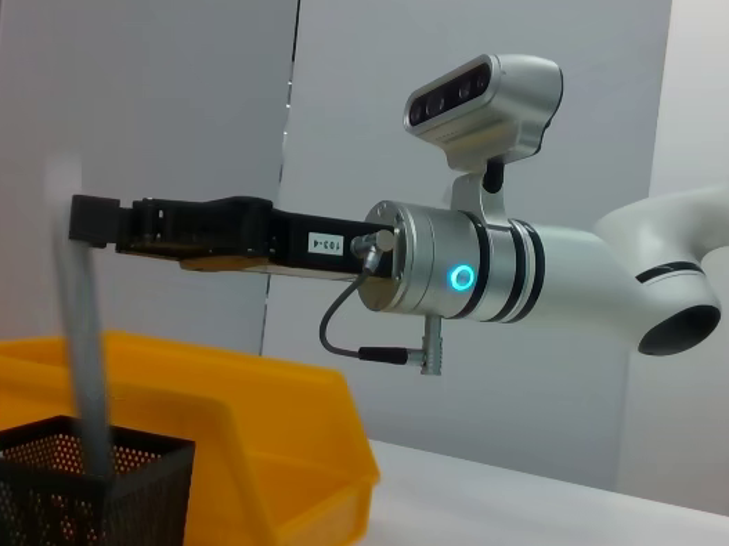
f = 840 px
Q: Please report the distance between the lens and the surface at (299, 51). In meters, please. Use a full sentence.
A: Judging by eye, the surface at (299, 51) is 0.943 m from the camera.
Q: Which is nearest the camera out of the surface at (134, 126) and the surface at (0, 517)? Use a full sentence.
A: The surface at (134, 126) and the surface at (0, 517) differ in depth, and the closer of them is the surface at (0, 517).
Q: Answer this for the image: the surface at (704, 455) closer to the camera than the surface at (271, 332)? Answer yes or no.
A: no
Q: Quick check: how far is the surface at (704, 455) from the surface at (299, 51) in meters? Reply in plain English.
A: Straight-line distance, the surface at (704, 455) to the surface at (299, 51): 2.167 m.
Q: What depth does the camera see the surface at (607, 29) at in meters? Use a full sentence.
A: The distance from the camera to the surface at (607, 29) is 0.902 m.
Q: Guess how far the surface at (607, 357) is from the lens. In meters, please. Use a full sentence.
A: The z-distance from the camera to the surface at (607, 357) is 0.902 m.
